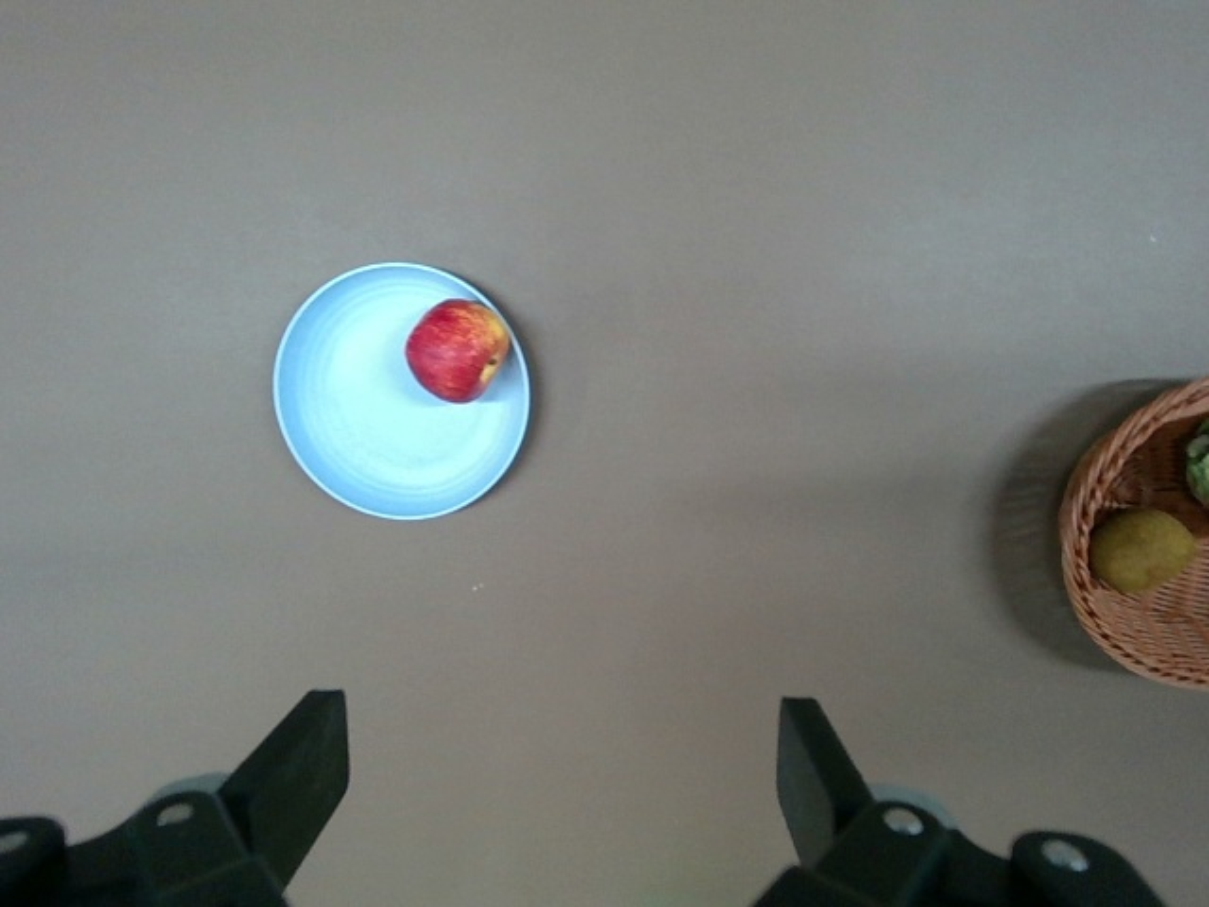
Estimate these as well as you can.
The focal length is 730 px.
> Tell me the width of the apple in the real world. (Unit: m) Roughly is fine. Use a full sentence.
The real-world width of the apple is close to 0.06 m.
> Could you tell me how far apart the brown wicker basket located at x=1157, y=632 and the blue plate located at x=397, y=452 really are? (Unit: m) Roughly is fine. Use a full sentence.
The estimated distance from the blue plate located at x=397, y=452 to the brown wicker basket located at x=1157, y=632 is 0.63 m.
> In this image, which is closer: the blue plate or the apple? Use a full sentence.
Of the blue plate and the apple, the one in front from the camera's view is the apple.
